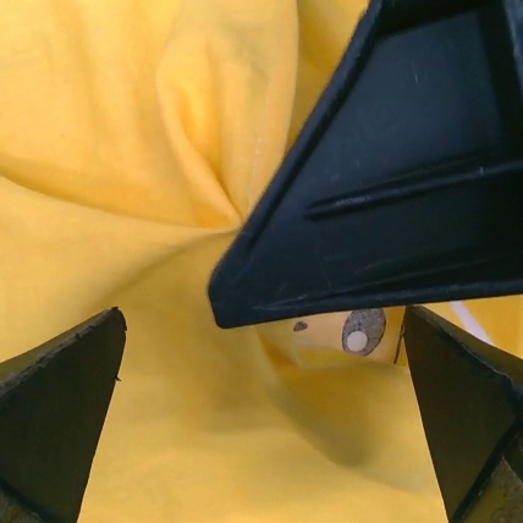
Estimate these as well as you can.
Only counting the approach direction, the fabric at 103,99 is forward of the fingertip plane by 4.5 in.
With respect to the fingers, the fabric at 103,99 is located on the left.
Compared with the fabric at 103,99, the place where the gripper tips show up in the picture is lower.
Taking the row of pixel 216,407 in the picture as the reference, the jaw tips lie above it.
